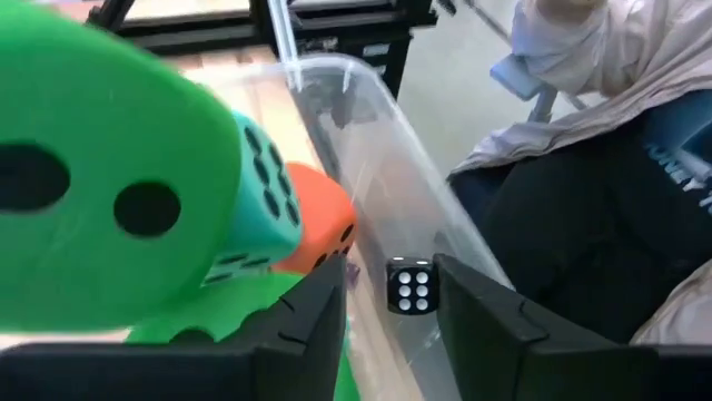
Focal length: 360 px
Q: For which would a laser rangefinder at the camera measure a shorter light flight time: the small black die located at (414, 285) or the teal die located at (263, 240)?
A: The small black die
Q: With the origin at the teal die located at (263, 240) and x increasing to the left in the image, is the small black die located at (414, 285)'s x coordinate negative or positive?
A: Negative
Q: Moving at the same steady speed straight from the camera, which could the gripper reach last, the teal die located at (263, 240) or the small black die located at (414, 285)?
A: The teal die
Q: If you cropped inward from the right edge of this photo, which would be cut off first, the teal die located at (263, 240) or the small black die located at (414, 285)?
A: The small black die
